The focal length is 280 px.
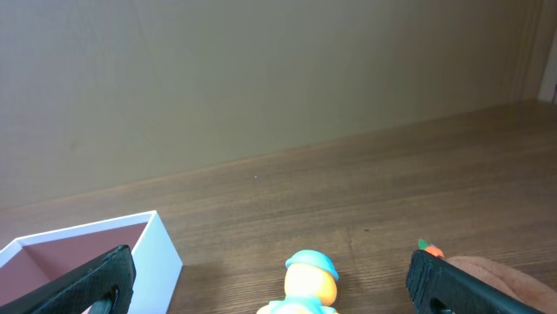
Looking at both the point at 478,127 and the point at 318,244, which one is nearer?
the point at 318,244

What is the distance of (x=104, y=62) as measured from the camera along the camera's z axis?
54.4 centimetres

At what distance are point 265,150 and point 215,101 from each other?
0.499 feet

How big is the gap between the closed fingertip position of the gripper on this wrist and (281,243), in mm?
289

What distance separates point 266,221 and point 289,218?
0.112ft

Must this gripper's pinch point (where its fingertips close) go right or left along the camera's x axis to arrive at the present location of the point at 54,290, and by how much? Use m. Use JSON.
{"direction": "left", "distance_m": 0.050}

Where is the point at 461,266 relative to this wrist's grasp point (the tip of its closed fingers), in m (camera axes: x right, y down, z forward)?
(0.132, 0.043, 0.104)

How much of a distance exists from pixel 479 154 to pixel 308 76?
0.33m

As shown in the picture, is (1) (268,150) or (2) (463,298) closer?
(2) (463,298)

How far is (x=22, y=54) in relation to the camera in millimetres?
535

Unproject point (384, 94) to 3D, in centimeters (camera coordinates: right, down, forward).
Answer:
(22.5, -12.7, 58.5)

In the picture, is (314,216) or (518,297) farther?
(314,216)

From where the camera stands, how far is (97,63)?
0.54 meters

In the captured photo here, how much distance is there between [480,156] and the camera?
45.3 cm

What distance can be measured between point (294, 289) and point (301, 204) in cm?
18.3

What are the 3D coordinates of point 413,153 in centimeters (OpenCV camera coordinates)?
(24.7, -0.4, 50.5)

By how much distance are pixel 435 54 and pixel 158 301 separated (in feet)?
2.03

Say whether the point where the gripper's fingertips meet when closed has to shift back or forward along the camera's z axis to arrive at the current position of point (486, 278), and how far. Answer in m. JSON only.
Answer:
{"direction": "forward", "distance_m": 0.087}

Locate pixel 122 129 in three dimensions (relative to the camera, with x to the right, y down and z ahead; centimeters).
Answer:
(-33.2, -5.7, 60.6)

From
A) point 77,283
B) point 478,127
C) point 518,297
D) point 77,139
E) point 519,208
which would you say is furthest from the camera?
point 77,139

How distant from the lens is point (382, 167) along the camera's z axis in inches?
19.12

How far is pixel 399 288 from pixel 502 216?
0.546 feet

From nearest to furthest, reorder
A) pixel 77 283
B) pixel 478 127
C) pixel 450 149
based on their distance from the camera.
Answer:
1. pixel 77 283
2. pixel 450 149
3. pixel 478 127

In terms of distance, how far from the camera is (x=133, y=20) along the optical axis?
0.51 metres

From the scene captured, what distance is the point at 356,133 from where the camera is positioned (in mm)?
623

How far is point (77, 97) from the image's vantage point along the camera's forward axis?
57.4cm

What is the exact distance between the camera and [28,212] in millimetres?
636
